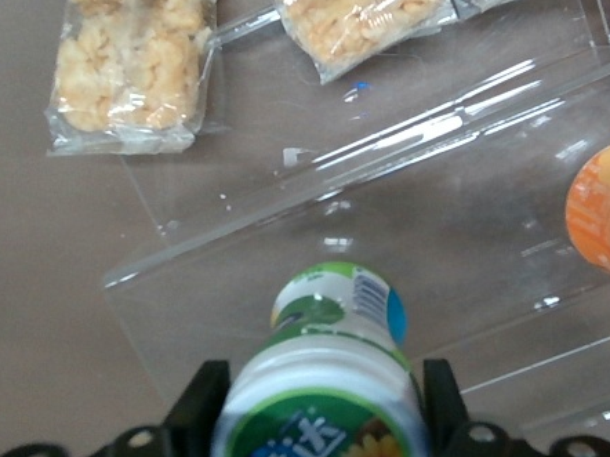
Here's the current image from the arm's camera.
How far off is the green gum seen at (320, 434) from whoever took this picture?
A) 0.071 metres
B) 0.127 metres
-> B
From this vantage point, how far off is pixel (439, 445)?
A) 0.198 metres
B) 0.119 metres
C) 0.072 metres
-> B
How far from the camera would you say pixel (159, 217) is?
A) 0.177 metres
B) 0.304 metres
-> B
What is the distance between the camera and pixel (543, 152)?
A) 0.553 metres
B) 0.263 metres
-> B
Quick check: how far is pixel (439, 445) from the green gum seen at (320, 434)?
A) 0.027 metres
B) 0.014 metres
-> A
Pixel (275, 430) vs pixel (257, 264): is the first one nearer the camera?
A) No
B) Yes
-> B
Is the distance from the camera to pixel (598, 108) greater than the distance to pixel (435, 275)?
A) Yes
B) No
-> B
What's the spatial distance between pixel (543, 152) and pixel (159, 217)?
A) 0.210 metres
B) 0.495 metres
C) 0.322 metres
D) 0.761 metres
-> A
